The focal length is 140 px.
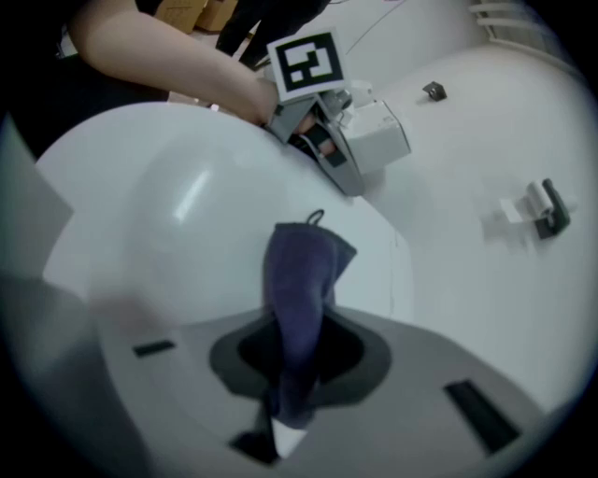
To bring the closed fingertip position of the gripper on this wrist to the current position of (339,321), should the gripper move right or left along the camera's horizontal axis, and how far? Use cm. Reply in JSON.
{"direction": "right", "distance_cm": 3.0}

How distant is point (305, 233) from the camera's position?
0.10 meters

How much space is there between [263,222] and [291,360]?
0.10 meters

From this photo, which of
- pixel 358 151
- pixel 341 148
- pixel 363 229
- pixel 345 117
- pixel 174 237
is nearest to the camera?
pixel 174 237

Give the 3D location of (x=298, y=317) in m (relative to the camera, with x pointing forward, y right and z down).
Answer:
(0.075, -0.001, 0.048)

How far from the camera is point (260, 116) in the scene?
0.404ft

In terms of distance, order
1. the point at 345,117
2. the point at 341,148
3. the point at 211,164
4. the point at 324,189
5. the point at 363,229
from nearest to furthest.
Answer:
the point at 211,164
the point at 341,148
the point at 324,189
the point at 363,229
the point at 345,117

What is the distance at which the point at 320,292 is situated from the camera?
0.09 m

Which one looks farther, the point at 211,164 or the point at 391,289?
the point at 391,289

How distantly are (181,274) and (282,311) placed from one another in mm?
66

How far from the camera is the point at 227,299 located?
8.3 cm

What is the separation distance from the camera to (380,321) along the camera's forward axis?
0.224 feet

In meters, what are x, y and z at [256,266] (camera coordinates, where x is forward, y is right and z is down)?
(0.100, -0.033, 0.023)

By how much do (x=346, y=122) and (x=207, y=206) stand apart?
2.209ft

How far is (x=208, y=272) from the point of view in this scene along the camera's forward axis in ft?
0.26

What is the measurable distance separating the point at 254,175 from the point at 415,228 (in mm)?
669

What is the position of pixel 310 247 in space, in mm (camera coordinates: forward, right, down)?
(94, 7, 8)

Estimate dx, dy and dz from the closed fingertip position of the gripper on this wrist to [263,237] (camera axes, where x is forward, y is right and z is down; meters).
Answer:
(0.001, -0.022, -0.051)

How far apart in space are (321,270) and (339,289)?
0.247 feet

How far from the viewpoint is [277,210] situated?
0.12m

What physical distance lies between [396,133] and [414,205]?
334 millimetres

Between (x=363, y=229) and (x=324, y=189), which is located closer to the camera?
(x=324, y=189)

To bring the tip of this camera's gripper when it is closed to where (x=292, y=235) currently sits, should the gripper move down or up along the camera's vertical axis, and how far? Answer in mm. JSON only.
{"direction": "up", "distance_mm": 53}

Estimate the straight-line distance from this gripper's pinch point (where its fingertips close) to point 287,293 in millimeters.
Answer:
27

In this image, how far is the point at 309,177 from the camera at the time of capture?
154 mm

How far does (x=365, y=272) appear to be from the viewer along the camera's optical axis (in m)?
0.19

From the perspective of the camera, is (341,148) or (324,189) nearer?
(341,148)
